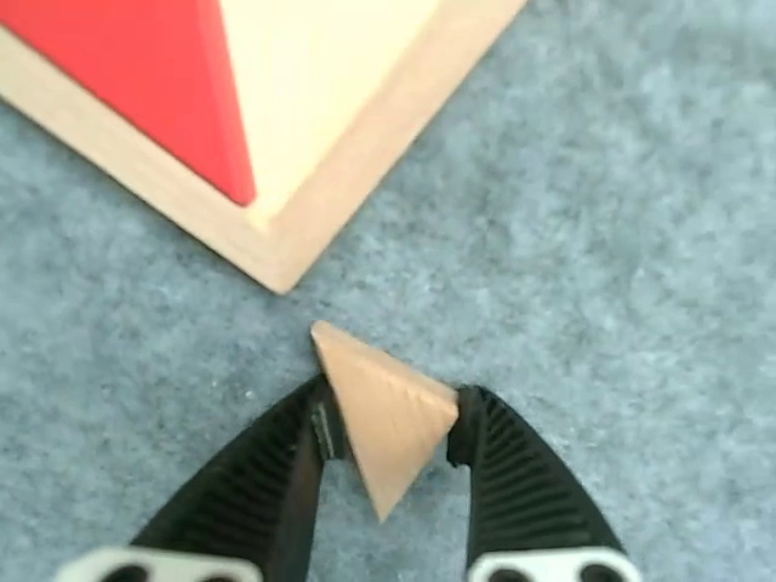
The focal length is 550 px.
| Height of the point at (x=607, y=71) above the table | 0 centimetres. |
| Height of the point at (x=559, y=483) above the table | 3 centimetres. |
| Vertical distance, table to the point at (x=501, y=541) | 4 centimetres. |
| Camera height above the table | 10 centimetres. |
